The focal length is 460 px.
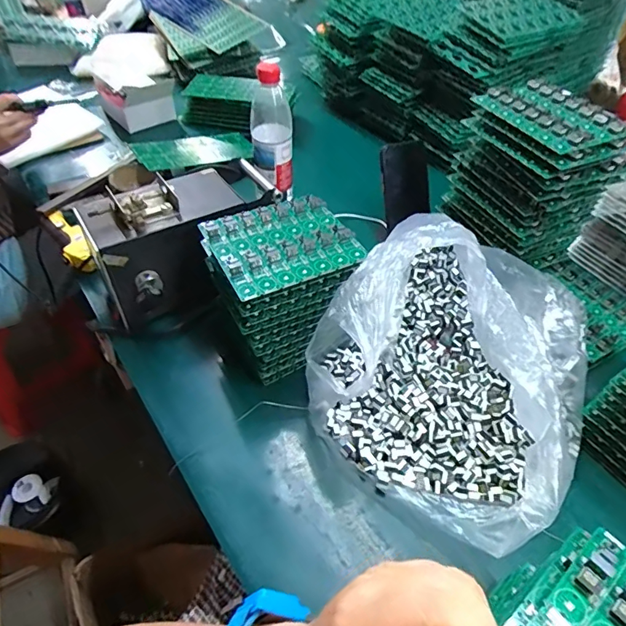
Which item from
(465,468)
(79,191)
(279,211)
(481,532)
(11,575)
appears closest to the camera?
(481,532)

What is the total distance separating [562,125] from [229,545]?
0.571 metres

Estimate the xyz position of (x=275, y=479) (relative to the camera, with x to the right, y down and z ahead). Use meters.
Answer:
(-0.039, 0.173, 0.480)

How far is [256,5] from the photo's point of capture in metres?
1.573

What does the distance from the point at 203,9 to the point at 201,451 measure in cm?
108.5

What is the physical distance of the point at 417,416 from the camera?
50.9cm

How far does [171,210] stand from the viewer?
548 millimetres

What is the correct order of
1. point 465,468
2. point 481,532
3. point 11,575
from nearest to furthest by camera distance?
point 481,532 < point 465,468 < point 11,575

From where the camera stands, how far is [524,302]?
1.776 ft

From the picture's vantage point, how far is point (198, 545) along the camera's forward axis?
925mm

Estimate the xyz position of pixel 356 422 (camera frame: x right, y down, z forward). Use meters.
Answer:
(0.048, 0.122, 0.513)

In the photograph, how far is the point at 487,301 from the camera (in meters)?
0.444

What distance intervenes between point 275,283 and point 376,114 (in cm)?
64.7

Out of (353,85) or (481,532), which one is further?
(353,85)

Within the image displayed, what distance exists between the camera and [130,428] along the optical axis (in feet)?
3.575

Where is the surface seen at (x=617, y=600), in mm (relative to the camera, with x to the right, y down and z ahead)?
(178, 168, 269)

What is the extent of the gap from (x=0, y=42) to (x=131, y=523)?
1016mm

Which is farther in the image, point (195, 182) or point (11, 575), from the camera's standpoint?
point (11, 575)

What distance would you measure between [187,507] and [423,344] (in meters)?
0.610

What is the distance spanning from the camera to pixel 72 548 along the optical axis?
34.41 inches

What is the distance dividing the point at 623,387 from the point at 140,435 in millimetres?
982

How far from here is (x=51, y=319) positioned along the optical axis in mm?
1214

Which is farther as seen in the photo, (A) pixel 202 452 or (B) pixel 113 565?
(B) pixel 113 565
